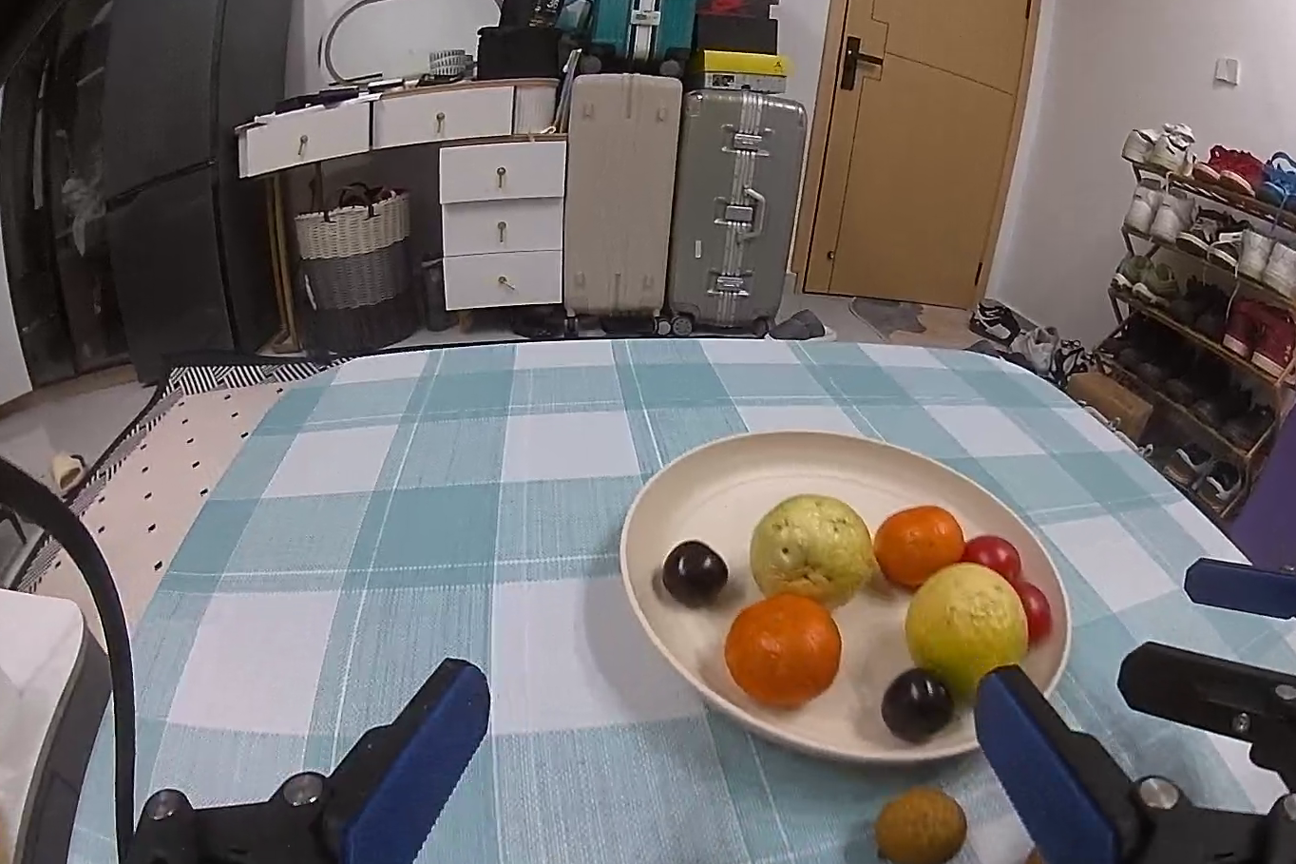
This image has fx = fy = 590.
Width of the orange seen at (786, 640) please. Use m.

Looks like 0.039 m.

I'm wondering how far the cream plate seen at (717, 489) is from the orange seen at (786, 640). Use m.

Around 0.119 m.

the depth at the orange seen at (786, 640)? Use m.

Around 0.189 m.

